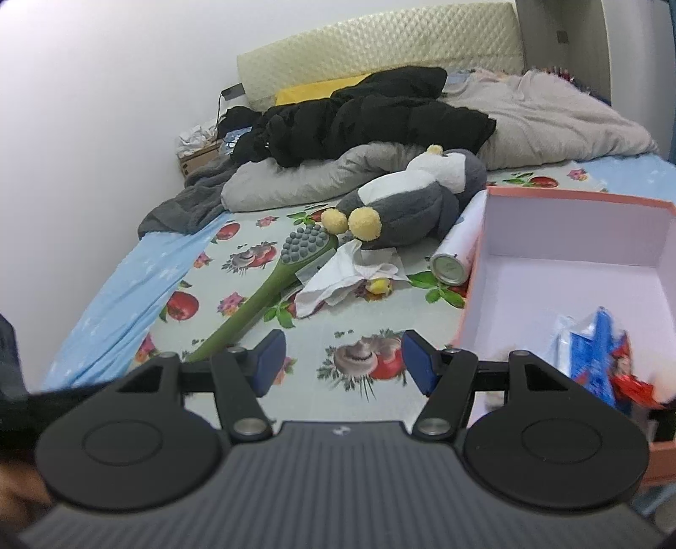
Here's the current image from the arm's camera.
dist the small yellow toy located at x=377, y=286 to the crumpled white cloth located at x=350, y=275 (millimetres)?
43 mm

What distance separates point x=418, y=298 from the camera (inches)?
16.9 in

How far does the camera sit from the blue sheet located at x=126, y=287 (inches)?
26.9 in

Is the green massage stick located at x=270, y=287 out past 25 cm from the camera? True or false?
true

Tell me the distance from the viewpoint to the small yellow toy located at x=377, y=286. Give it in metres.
0.444 m

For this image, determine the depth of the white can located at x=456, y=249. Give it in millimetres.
406 mm

